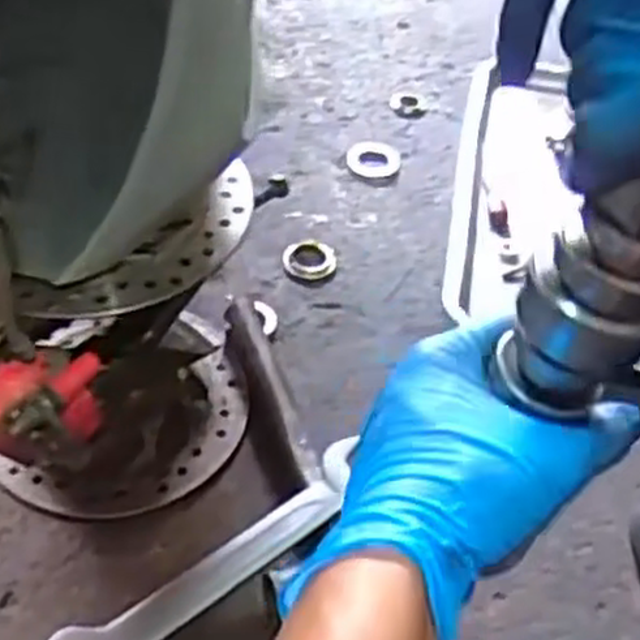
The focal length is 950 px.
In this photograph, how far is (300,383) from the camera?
2.582 feet

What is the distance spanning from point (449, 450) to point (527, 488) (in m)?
0.031

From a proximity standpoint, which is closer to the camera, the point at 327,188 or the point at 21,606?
the point at 21,606

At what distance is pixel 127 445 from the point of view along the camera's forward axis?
72.9cm

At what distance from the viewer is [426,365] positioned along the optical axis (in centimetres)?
36.4

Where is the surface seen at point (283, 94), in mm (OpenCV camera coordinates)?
(-43, -265, 1095)

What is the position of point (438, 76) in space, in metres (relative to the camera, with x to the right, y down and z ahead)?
(0.146, -0.301, 1.149)

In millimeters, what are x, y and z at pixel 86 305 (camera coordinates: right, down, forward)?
(-138, -9, 560)

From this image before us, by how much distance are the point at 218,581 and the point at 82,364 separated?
6.96 inches

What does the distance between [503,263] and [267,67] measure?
16.58 inches

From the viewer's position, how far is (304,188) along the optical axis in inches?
38.51

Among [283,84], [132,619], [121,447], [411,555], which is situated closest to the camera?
[411,555]

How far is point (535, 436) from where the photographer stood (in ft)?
1.124

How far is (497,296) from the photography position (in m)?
0.875

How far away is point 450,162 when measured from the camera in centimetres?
101.9

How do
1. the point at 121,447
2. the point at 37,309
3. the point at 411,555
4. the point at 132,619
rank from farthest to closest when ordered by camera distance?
the point at 121,447, the point at 132,619, the point at 37,309, the point at 411,555

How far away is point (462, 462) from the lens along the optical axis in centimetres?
32.8

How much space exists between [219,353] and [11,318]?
0.264 metres

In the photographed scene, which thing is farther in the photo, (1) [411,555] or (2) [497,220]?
(2) [497,220]

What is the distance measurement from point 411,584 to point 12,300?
35.5 cm

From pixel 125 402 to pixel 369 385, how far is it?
204mm

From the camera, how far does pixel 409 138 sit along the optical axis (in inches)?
41.10

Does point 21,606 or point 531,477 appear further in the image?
point 21,606
